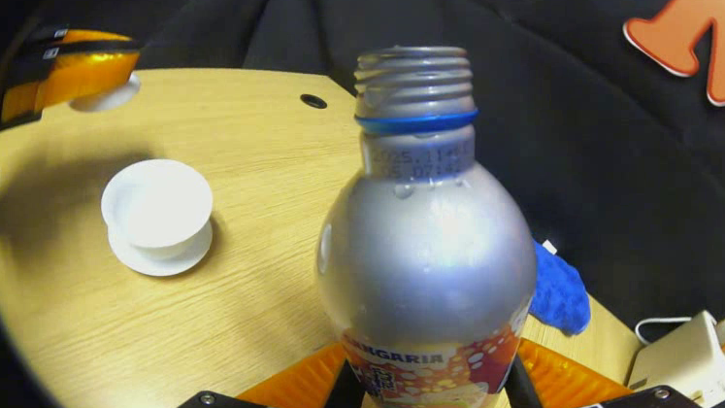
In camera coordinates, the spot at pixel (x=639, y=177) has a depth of 26 centimetres.
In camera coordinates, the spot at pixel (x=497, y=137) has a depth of 39 centimetres.
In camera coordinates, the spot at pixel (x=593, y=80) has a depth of 27 centimetres.
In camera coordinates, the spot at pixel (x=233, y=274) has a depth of 22 centimetres.
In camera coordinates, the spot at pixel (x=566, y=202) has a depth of 35 centimetres.
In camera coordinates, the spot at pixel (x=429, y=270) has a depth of 6 centimetres.
